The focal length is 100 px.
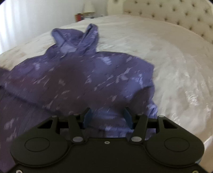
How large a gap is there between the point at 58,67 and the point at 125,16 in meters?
0.952

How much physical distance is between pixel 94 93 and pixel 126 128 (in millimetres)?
77

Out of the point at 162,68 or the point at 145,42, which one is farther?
the point at 145,42

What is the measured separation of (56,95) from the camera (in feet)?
0.540

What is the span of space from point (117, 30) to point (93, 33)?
0.284 meters

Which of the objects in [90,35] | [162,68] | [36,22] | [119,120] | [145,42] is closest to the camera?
[119,120]

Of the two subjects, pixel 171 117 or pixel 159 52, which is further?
pixel 159 52

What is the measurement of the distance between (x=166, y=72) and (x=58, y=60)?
0.304 metres

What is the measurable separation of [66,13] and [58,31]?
124.0 cm

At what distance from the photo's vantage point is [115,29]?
20.58 inches

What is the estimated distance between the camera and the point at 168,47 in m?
0.361

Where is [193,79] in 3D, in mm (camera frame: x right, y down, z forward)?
(246, -29, 207)

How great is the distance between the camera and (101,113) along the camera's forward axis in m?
0.136

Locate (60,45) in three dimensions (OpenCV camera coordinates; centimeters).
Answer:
(-17.9, -16.6, 31.8)

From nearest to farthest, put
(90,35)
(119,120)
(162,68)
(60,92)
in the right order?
1. (119,120)
2. (60,92)
3. (162,68)
4. (90,35)

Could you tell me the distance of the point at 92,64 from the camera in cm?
22.2

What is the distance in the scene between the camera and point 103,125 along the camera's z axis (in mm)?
129

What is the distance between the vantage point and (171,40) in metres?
0.431

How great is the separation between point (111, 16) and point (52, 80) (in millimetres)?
1050

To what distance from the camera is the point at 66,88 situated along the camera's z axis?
0.176 meters

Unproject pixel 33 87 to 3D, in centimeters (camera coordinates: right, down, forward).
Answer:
(-17.3, -0.5, 18.1)

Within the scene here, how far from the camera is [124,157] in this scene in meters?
0.043

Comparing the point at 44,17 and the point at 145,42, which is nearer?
the point at 145,42
